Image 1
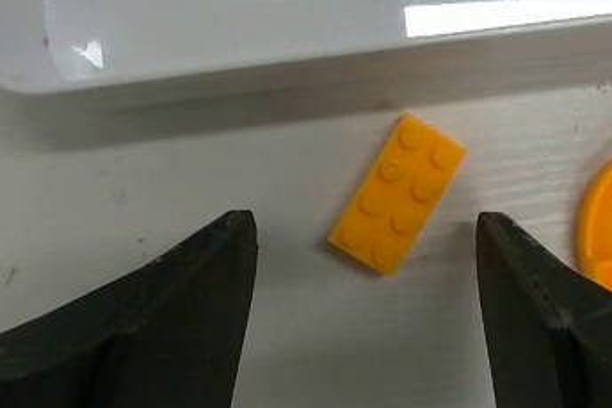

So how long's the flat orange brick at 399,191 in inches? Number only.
1.3
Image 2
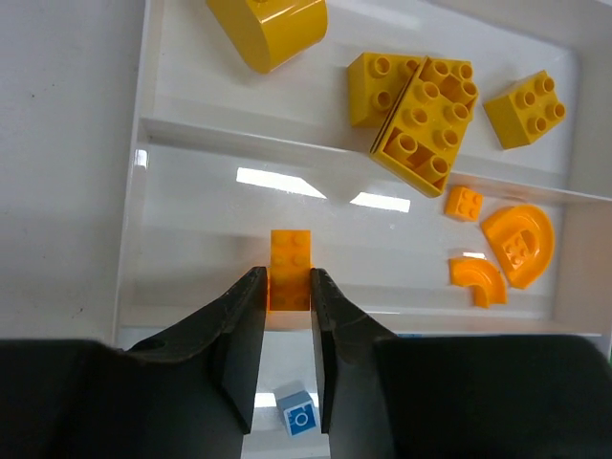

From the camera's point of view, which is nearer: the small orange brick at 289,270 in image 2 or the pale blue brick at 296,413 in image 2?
small orange brick
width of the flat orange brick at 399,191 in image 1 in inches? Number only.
0.6
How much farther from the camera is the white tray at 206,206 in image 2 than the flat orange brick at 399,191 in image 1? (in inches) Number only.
1.2
